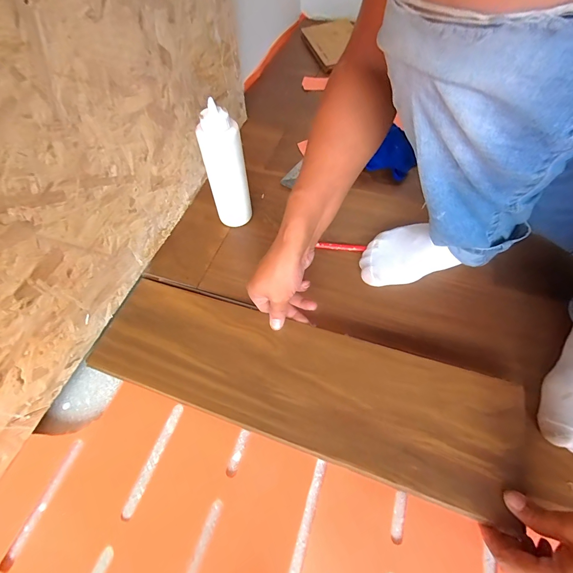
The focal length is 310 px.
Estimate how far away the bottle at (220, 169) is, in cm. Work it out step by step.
Edges: (208, 98), (243, 225)
Physical size ≈ 21.5 cm
Size in the image = √((243 - 208)² + (225 - 98)²) = 132 px
Depth = focal length · physical size / size in the image = 310 · 21.5 / 132 = 50.5 cm
